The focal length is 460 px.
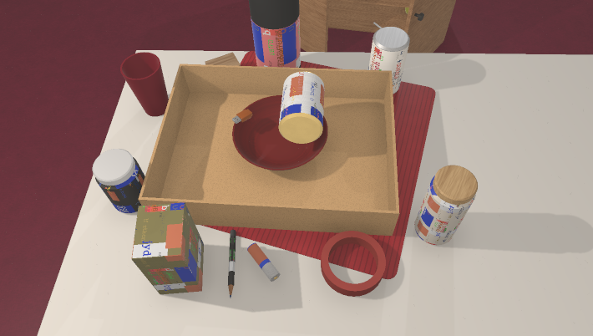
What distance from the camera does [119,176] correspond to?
0.704 meters

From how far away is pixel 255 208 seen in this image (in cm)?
70.7

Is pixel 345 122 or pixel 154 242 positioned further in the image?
pixel 345 122

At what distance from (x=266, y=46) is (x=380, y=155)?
0.287 metres

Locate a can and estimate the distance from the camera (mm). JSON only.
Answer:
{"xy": [301, 108], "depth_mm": 749}

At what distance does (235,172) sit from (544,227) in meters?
0.525

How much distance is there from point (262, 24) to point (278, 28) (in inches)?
1.12

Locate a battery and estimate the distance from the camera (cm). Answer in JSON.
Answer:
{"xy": [263, 262], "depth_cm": 71.0}

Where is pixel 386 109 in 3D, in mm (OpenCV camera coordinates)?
(169, -109, 870)

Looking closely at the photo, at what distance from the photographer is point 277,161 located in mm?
828

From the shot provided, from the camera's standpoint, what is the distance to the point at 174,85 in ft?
2.782

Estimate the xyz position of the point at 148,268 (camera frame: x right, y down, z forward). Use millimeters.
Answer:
(-200, 136, 619)

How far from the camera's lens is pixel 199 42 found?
208.7cm

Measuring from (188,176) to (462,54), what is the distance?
62.3 centimetres

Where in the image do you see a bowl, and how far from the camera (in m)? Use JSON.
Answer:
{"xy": [268, 140], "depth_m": 0.856}

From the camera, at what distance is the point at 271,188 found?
0.802 m

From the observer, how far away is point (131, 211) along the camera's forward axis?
776mm

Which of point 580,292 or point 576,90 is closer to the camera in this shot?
point 580,292

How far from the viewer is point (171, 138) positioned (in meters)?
0.840
